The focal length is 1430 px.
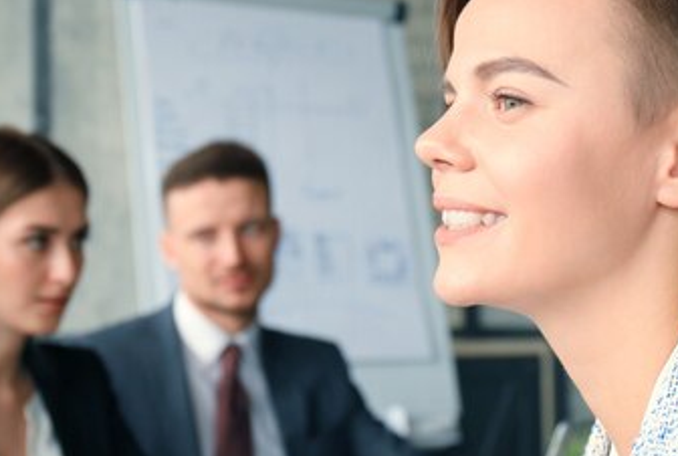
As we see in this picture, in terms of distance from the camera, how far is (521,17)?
1.07 meters

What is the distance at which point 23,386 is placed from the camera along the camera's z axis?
2401 mm

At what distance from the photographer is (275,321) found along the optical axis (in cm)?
394

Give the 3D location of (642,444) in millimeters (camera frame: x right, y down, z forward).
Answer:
(202, 144, 954)

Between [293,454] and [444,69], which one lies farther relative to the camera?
[293,454]

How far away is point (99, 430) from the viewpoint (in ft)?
8.08

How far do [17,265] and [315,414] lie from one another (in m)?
0.94

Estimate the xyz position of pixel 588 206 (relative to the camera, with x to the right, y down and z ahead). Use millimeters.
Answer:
(181, -15, 1037)

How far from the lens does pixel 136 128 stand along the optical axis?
151 inches

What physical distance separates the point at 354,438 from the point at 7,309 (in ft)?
3.33

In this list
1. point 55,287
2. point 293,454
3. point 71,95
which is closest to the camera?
point 55,287

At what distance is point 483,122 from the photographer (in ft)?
3.46

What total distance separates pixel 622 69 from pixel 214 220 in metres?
2.07

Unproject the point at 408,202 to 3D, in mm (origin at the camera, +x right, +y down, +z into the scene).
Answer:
(206, -75, 4235)

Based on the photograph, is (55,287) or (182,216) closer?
(55,287)

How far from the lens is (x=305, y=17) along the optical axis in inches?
166

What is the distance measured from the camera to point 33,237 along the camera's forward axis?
91.3 inches

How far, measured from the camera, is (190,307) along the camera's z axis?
3.02 meters

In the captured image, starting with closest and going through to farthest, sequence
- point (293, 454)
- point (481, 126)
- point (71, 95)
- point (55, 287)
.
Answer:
point (481, 126), point (55, 287), point (293, 454), point (71, 95)

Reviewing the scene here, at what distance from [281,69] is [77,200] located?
179 centimetres

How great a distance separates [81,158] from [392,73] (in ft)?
3.15

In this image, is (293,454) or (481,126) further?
(293,454)

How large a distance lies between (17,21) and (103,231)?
2.10 ft
